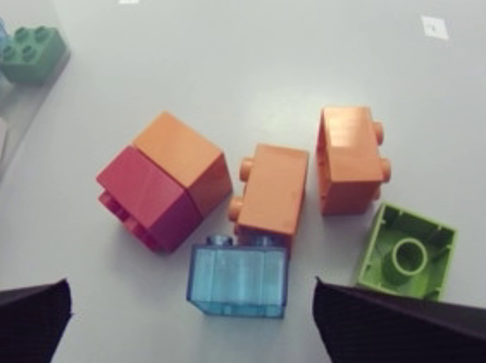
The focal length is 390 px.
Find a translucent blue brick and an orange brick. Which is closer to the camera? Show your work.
Translucent blue brick: pixel (238, 272), depth: about 12.1 cm
Orange brick: pixel (174, 145), depth: about 14.4 cm
Depths: 12.1 < 14.4
Closer: translucent blue brick
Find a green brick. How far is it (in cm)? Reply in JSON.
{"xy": [411, 243], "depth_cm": 12.0}
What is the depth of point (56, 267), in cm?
16.8
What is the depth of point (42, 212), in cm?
18.2
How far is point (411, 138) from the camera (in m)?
0.157
